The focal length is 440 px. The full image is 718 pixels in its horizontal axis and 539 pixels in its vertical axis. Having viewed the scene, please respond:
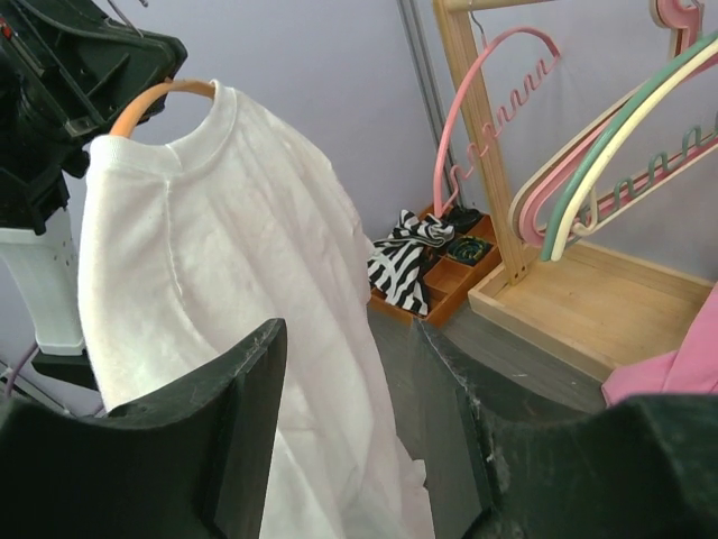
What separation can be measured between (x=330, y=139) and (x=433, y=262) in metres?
0.351

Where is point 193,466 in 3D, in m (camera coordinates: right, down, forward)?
(-0.023, 0.028, 0.064)

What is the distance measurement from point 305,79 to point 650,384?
790 millimetres

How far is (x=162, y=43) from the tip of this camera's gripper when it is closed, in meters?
0.245

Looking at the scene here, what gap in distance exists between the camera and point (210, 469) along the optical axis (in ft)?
0.236

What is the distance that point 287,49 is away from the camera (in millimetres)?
833

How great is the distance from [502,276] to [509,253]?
0.060 m

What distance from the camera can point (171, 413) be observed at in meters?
0.070

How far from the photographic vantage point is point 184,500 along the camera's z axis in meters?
0.065

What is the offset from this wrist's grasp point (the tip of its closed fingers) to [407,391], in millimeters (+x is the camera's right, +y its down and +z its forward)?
(105, 201, 678)

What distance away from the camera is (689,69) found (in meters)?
0.389

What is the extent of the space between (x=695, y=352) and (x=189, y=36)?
91.2 centimetres

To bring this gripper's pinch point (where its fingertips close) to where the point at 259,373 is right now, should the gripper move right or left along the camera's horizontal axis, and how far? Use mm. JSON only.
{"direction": "left", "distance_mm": 21}

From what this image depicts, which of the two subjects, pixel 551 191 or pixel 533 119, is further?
pixel 533 119

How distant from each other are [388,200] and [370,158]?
0.122 m

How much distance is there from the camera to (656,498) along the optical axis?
0.112 ft

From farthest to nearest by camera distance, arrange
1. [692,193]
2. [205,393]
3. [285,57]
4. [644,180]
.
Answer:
1. [285,57]
2. [692,193]
3. [644,180]
4. [205,393]

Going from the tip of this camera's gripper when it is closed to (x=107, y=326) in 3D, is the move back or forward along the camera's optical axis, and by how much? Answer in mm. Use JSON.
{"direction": "forward", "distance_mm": 37}

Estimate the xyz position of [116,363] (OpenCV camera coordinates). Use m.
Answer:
(-0.098, 0.037, 0.181)

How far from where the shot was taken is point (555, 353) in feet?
2.500

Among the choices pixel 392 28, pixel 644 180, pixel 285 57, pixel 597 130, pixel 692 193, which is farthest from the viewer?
pixel 392 28

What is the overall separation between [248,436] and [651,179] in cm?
50.7

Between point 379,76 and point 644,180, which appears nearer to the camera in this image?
point 644,180

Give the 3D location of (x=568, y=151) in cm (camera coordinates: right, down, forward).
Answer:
(20.5, -11.7, 41.6)

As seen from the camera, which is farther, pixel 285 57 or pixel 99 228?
pixel 285 57

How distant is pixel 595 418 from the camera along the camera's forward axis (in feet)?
0.137

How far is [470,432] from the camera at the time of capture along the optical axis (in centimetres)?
7.4
